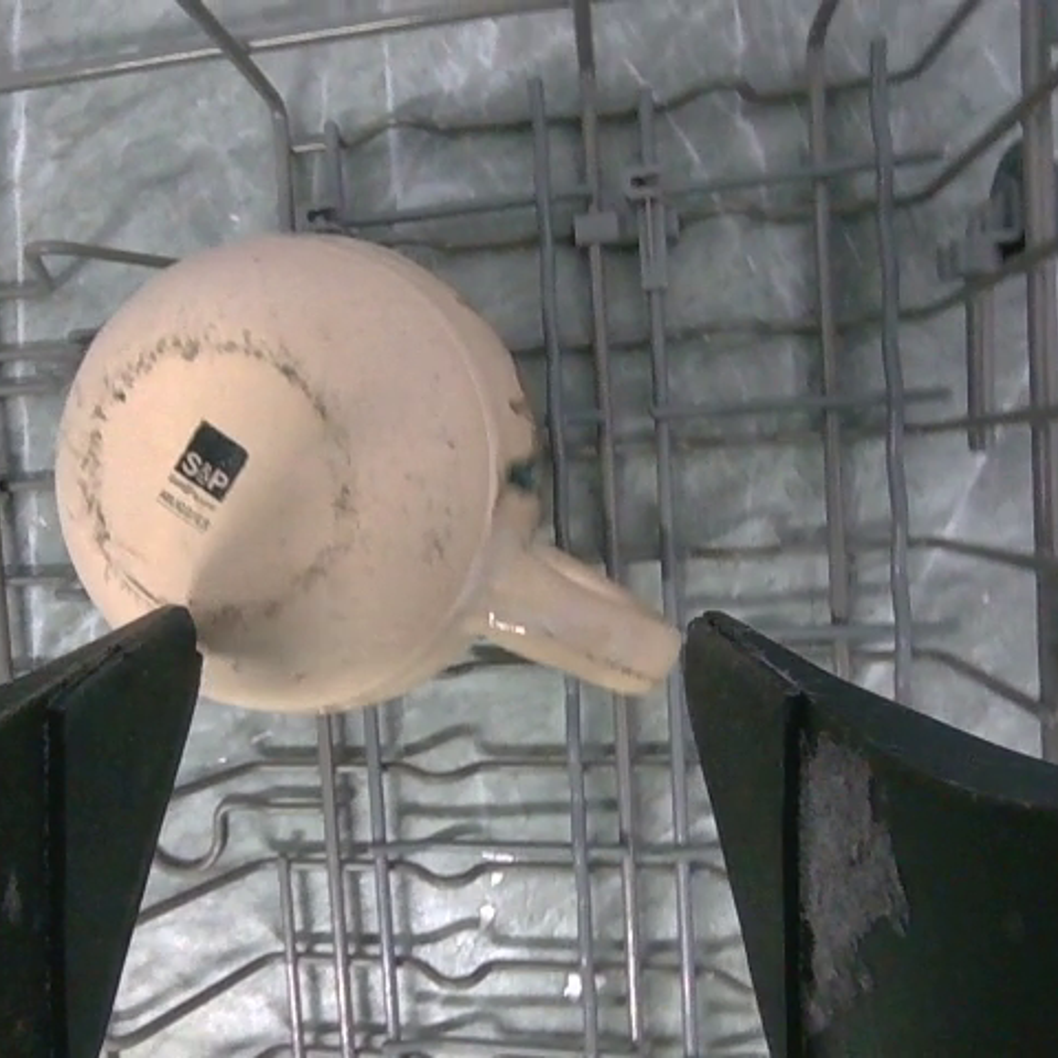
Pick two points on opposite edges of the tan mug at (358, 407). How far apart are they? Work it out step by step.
Real span ≈ 8.7 cm
Edge pixels: (349, 240), (376, 702)
Span in the image = √((376 − 349)² + (702 − 240)²) = 463 px
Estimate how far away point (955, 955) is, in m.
0.067
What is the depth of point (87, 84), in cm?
25.5
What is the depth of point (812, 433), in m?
0.229
